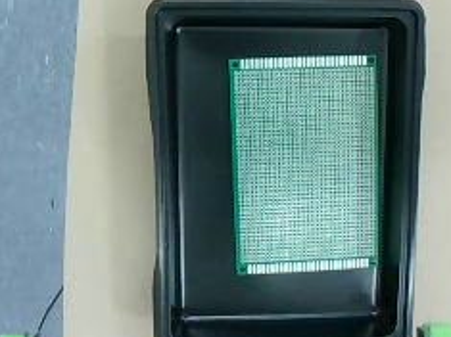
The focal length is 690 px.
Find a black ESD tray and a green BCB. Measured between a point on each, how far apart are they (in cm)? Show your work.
Black ESD tray: pixel (189, 314), depth ≈ 38.0 cm
Green BCB: pixel (306, 163), depth ≈ 37.1 cm
Offset across the image ≈ 10.7 cm
Depth offset = 38.0 - 37.1 = 0.9 cm
Total distance = √(offset across the image² + depth offset²) = √(10.7² + 0.9²) = 10.7 cm
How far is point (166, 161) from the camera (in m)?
0.338
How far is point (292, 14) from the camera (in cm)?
33.7
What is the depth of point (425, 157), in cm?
37.8
